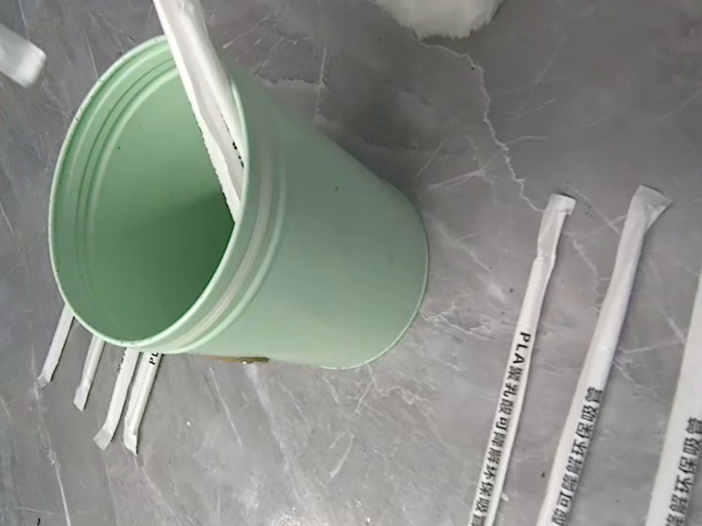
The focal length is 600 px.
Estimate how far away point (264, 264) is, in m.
0.201
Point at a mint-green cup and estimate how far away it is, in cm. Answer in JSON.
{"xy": [305, 282], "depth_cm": 22.6}
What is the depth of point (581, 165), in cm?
27.7
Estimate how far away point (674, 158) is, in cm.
25.7
